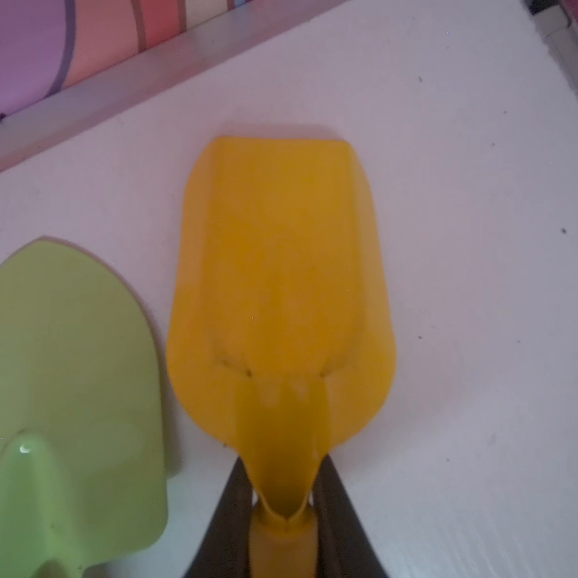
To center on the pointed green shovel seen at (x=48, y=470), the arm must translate left.
